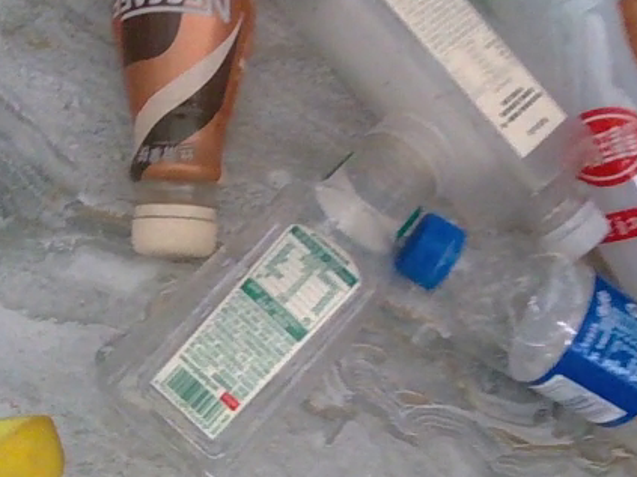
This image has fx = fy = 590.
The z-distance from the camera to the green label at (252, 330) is 19 centimeters.
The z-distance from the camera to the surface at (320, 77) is 29 centimeters.
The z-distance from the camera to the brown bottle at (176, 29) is 22 centimeters.
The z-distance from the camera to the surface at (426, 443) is 26 centimeters.
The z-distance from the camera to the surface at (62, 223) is 24 centimeters.
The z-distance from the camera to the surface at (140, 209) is 23 centimeters.
